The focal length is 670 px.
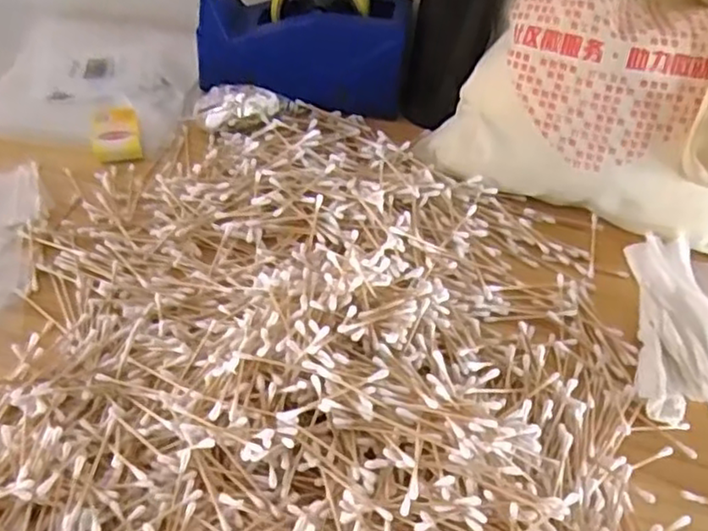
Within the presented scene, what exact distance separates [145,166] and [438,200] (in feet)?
0.887

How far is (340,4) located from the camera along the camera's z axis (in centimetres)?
62.3

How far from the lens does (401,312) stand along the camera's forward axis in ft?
1.577

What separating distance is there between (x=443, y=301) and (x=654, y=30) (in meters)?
0.258

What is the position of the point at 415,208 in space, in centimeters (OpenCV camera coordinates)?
(5.3, -4.9, 58.5)

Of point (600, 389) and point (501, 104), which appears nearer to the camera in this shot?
point (600, 389)

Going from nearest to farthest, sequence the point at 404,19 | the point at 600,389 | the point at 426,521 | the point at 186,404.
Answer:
the point at 426,521
the point at 186,404
the point at 600,389
the point at 404,19

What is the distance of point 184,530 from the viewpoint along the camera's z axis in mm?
394

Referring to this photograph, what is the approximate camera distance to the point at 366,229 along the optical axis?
0.562 metres

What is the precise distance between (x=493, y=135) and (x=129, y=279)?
0.329m

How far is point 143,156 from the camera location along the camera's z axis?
62.2cm

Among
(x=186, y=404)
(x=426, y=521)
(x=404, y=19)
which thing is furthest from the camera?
(x=404, y=19)

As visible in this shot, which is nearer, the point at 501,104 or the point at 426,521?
the point at 426,521

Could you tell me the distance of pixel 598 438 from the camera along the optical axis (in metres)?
0.474

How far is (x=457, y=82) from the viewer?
25.01 inches

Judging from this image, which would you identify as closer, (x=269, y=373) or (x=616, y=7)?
(x=269, y=373)

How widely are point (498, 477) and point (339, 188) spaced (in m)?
0.282

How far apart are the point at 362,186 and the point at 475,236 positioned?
10.6 cm

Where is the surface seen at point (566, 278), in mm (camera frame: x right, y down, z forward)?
(174, 11, 554)

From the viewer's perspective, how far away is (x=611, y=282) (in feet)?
1.886

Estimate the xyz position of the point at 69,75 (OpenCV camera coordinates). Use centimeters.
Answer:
(-29.4, -19.5, 68.5)

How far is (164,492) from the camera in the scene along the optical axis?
1.343ft

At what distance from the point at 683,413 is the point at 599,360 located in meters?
0.068
